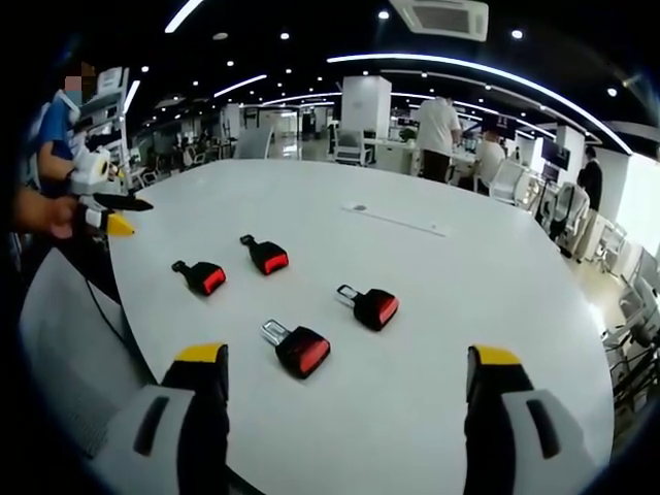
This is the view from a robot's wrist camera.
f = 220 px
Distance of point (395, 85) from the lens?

477.6 centimetres

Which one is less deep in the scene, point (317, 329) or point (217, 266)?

point (317, 329)

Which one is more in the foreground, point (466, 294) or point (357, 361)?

point (357, 361)

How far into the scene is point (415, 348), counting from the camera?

24.8 centimetres

